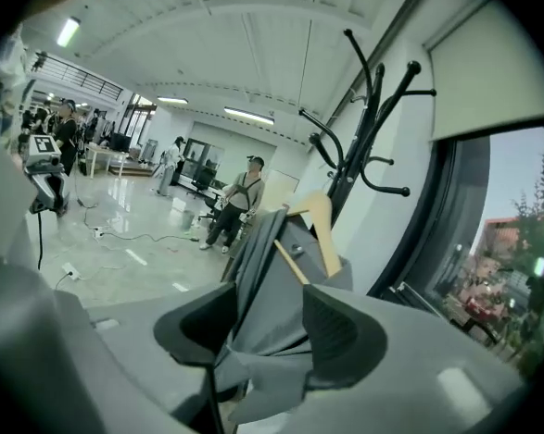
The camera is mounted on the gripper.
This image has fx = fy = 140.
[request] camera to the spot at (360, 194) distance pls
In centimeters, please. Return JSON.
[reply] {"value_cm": 55.9}
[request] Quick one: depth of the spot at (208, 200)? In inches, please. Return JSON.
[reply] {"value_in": 114.6}
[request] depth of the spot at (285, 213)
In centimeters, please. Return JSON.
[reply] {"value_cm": 34.1}
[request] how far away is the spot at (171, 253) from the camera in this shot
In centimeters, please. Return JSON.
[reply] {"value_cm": 157.9}
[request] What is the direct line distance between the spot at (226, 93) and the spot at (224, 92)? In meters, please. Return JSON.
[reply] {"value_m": 0.057}
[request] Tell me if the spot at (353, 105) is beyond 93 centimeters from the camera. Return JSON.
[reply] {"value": true}
